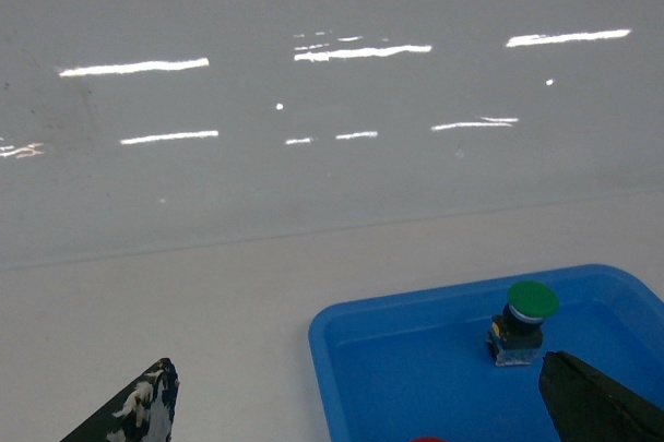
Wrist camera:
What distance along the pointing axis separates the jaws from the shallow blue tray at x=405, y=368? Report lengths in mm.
217 mm

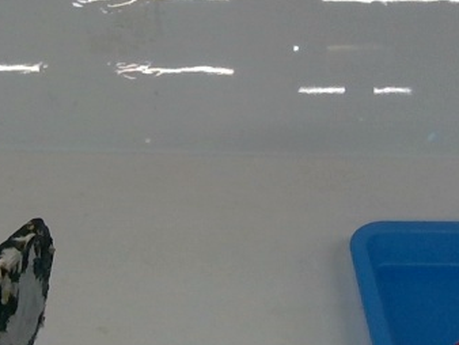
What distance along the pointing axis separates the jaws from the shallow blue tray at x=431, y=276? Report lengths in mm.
252 mm

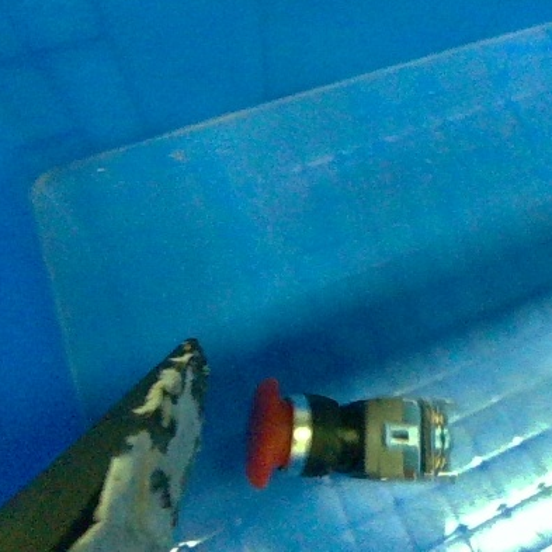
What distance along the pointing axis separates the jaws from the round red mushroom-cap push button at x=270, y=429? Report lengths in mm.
65 mm

